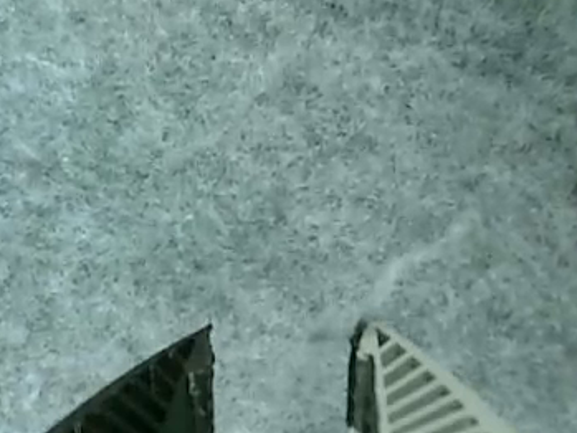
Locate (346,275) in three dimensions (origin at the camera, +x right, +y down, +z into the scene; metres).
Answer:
(0.011, 0.012, 0.148)

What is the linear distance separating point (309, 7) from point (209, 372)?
0.245 ft

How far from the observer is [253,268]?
0.148 metres

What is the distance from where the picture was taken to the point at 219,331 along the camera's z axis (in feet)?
0.485

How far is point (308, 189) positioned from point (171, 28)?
42 millimetres

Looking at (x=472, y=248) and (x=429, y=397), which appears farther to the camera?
(x=472, y=248)

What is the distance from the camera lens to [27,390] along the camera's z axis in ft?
0.484

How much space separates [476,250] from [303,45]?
0.053 meters

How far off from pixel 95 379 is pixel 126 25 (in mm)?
71

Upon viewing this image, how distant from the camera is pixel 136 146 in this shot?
14.9 centimetres

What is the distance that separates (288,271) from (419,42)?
0.171 feet

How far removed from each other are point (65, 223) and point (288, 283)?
4.6 centimetres

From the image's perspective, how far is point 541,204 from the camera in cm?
14.9

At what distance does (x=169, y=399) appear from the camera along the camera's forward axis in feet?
0.369

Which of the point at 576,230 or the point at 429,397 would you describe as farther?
the point at 576,230

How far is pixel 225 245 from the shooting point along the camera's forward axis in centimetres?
14.8

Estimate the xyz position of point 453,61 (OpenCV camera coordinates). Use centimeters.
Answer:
(3.2, -3.0, 15.0)

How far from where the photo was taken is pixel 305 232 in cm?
14.8

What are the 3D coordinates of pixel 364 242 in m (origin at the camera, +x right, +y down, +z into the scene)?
(0.015, 0.005, 0.149)

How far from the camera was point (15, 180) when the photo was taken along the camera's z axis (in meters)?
0.149
